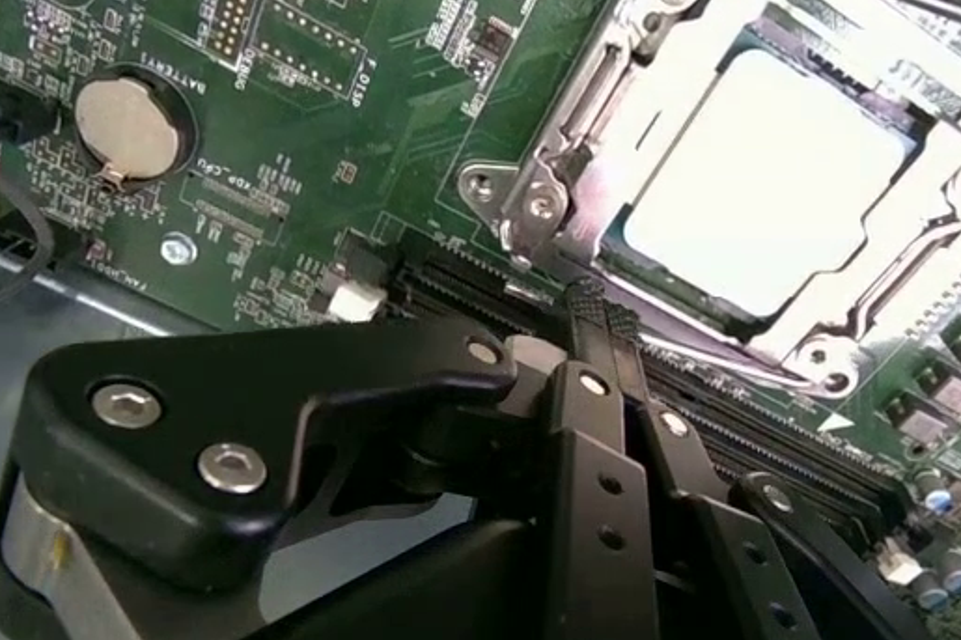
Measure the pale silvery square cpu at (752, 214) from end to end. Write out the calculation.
True size: about 4.4 cm
Opposite edges: (703, 289), (836, 91)
Size in the image = sqrt((836 - 703)^2 + (289 - 91)^2) = 239 px
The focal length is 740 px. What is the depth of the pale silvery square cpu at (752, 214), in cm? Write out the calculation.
Depth = focal length * true size / size in the image = 740 * 4.4 / 239 = 13.6 cm
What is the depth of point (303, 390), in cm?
8.6
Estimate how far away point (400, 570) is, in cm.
7.6
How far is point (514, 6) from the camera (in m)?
0.133
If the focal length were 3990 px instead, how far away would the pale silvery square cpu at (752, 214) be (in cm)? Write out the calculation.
Depth = focal length * true size / size in the image = 3990 * 4.4 / 239 = 73.5 cm
